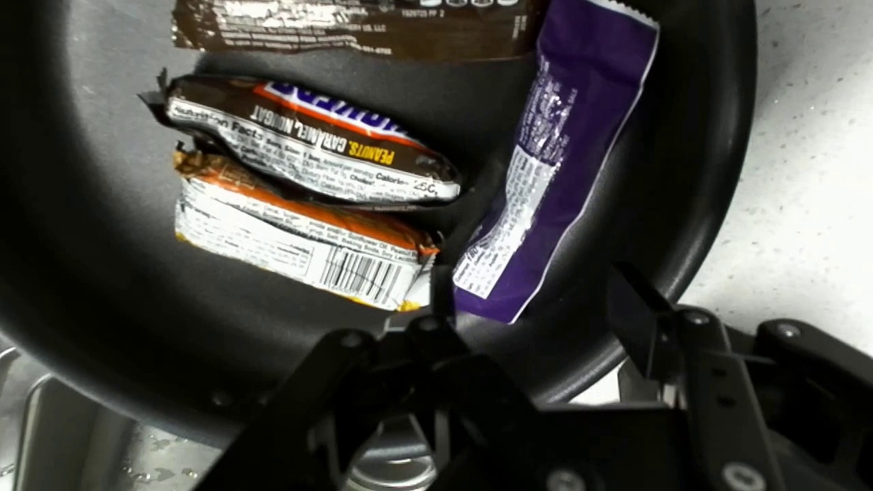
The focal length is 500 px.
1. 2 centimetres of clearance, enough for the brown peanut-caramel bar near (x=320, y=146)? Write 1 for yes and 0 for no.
0
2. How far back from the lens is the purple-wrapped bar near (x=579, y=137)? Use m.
0.179 metres, roughly.
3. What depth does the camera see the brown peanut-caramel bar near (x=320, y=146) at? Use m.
Depth: 0.199 metres.
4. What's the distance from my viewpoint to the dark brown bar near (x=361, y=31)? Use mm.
I'd say 164 millimetres.
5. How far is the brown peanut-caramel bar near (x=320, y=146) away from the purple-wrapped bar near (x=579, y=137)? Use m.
roughly 0.100 metres
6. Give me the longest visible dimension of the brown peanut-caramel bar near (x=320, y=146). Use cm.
Best guess, 11.0 centimetres.
